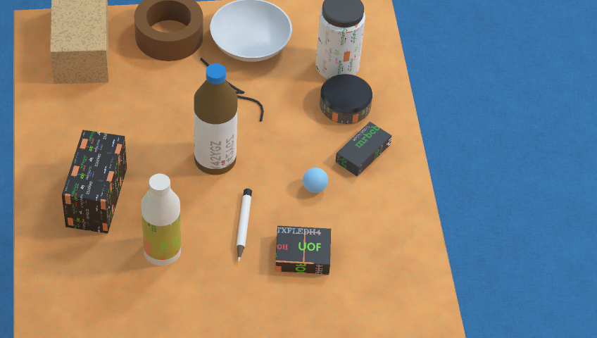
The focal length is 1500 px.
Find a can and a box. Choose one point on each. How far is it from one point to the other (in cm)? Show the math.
Can: at (346, 98), depth ≈ 242.6 cm
Box: at (79, 41), depth ≈ 241.9 cm
Offset in the image plane ≈ 44.1 cm
Depth offset = 242.6 − 241.9 = 0.7 cm
Total distance = √(offset in the image plane² + depth offset²) = √(44.1² + 0.7²) = 44.1 cm
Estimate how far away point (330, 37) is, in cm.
241.4
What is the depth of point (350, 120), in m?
2.43
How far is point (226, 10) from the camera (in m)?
2.54
